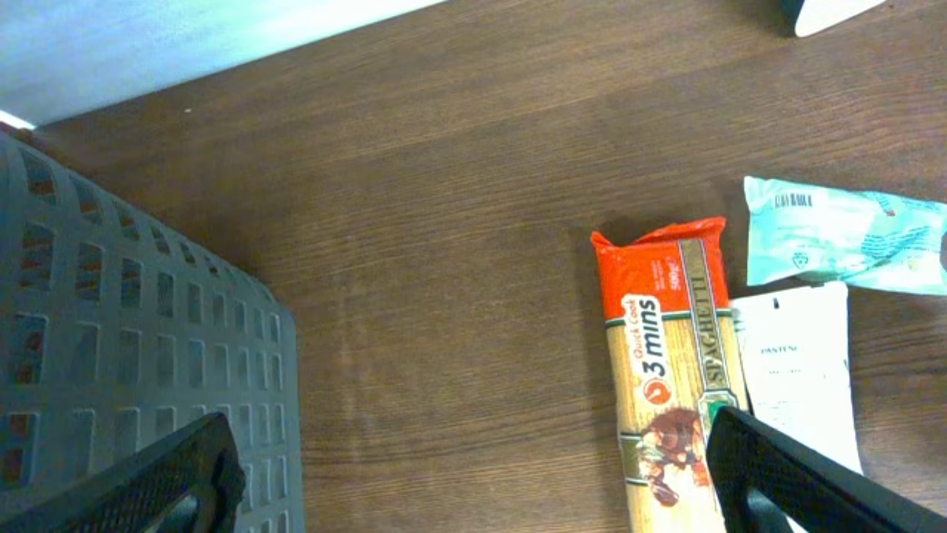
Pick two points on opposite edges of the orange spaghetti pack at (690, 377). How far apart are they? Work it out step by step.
Real size ~ 8.0 cm
Edge pixels: (616, 387), (741, 371)
Size in the image = sqrt((741 - 616)**2 + (387 - 371)**2) = 126 px
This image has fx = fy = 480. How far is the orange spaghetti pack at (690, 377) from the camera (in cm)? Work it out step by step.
Depth = focal length * real size / size in the image = 480 * 8.0 / 126 = 30.5 cm
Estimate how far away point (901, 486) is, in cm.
30.3
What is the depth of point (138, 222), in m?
0.24
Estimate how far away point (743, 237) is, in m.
0.36
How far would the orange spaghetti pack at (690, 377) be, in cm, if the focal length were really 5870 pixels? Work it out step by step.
Depth = focal length * real size / size in the image = 5870 * 8.0 / 126 = 372.7 cm
